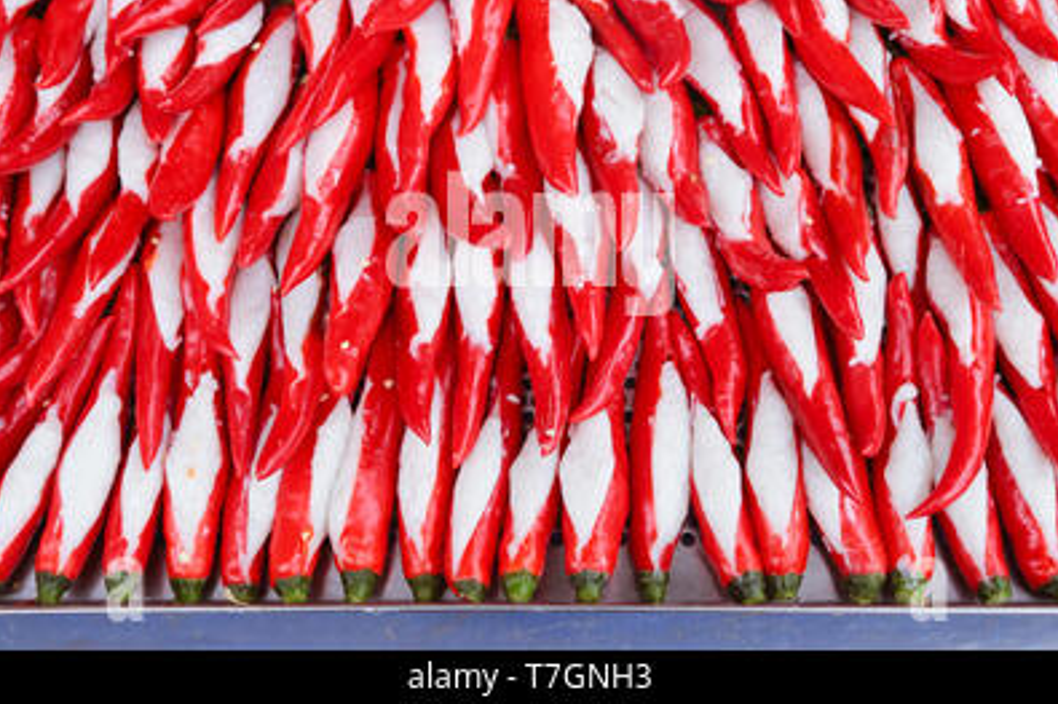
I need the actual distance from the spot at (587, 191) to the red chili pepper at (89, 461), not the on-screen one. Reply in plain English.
About 19 centimetres apart.

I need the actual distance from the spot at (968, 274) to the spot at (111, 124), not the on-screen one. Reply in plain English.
About 30 centimetres apart.

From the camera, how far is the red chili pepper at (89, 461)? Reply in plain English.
Roughly 58 centimetres.

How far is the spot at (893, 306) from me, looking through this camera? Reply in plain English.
The spot at (893, 306) sits about 58 centimetres away.

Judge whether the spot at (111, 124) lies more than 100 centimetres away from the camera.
No.

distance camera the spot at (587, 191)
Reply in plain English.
57 centimetres, roughly.

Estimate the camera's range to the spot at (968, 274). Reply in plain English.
It's 57 centimetres away.

